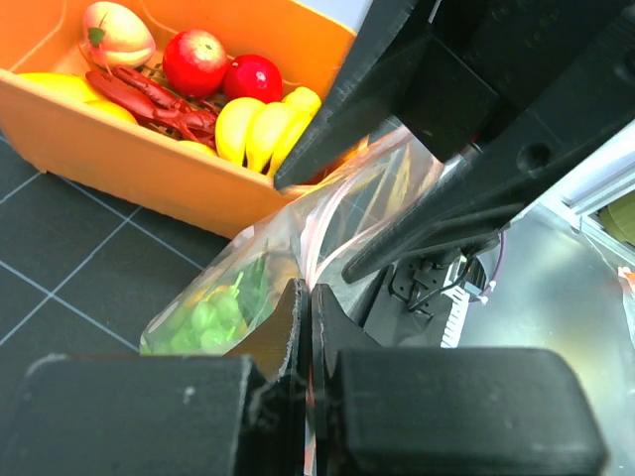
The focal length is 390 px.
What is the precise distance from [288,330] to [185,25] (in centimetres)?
53.9

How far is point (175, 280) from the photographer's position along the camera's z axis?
1.412 feet

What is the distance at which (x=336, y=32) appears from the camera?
0.473 meters

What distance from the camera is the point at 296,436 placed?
68mm

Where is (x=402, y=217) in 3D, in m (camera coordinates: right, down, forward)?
(0.032, -0.008, 0.147)

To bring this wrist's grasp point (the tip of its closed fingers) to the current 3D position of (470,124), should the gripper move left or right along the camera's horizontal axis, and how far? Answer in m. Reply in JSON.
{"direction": "right", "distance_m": 0.067}

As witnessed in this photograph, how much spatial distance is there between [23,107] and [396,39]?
1.080 feet

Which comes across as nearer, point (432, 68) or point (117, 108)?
point (432, 68)

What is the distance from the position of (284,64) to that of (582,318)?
60.5 cm

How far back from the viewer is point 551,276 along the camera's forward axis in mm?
643

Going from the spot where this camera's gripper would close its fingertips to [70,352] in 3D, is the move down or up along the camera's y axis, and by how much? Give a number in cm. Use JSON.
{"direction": "down", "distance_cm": 8.8}

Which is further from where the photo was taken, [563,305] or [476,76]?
[563,305]

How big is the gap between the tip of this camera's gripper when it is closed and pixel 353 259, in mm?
22

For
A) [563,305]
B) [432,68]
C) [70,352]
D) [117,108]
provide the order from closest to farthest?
[432,68], [70,352], [117,108], [563,305]

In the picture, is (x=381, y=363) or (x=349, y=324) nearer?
(x=381, y=363)

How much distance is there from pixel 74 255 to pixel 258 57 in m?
0.318

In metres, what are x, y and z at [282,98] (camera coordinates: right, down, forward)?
(-0.051, -0.198, 0.544)

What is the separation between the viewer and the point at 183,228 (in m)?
0.462

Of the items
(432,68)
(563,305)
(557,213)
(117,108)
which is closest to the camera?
(432,68)

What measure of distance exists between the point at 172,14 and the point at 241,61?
116 millimetres

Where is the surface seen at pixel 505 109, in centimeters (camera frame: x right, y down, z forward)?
(7.1, -5.0, 14.7)

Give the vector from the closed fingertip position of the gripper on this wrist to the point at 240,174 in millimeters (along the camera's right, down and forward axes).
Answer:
(-61, -73, 175)

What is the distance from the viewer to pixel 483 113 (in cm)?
15.5

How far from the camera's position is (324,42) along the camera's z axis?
0.486 meters

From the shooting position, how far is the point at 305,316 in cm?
11.4

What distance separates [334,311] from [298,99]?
440 millimetres

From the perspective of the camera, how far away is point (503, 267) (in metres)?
0.613
